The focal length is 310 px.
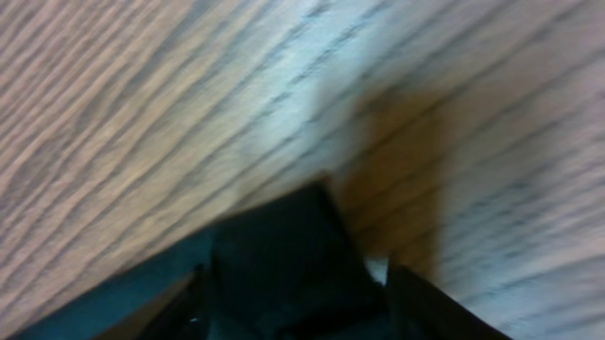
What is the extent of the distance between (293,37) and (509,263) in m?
0.09

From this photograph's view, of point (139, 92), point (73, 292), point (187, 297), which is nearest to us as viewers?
point (187, 297)

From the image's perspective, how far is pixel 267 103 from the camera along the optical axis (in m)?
0.10

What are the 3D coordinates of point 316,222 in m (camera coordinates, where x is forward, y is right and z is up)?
(0.097, 0.005, -0.017)

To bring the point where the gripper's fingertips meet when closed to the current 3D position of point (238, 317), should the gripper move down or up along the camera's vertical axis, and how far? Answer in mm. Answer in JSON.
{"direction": "down", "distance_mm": 19}

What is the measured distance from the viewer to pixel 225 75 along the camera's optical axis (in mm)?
97

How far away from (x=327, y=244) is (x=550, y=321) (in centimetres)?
6.9

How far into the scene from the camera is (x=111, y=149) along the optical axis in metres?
0.11

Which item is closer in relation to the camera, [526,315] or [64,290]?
[526,315]

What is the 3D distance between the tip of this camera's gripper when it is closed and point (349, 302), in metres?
0.02

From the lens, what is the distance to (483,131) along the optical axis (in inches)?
3.29

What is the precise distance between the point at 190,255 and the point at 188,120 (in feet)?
0.16

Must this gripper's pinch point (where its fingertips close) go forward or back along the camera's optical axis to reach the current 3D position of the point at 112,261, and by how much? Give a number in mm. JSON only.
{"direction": "forward", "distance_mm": 30}

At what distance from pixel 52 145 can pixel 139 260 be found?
5.7cm

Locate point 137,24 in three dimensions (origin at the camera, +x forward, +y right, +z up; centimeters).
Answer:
(10.1, -5.4, 4.8)

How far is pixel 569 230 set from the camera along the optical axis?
84 mm

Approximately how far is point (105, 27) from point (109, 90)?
21 mm

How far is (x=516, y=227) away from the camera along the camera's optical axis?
8.6 cm

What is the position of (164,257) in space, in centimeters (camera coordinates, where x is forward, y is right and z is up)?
(11.8, -5.2, -3.4)

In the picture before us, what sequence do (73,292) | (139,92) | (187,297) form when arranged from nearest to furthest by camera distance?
(187,297) < (139,92) < (73,292)

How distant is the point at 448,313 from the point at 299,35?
0.08m

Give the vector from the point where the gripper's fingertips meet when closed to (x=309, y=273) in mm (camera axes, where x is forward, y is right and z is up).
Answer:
(6, 3, 0)

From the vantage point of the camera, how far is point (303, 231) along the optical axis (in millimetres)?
99

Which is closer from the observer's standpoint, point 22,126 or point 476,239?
point 476,239

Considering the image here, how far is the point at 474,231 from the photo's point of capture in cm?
8.9

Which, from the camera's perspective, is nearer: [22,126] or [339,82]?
[339,82]

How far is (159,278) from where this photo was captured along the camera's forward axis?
12.0 centimetres
